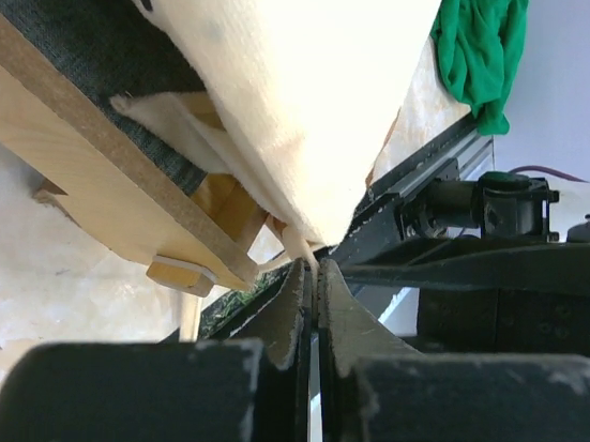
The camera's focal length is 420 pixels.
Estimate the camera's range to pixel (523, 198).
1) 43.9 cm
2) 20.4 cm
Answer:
1) 43.9 cm
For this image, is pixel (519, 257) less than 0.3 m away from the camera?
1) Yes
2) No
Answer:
1) Yes
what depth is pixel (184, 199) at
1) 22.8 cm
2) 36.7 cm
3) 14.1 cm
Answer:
3) 14.1 cm
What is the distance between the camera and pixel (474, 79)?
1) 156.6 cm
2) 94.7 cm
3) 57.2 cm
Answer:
3) 57.2 cm
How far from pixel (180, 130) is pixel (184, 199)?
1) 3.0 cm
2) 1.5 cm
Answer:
1) 3.0 cm
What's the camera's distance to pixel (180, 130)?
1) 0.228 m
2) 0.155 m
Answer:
2) 0.155 m
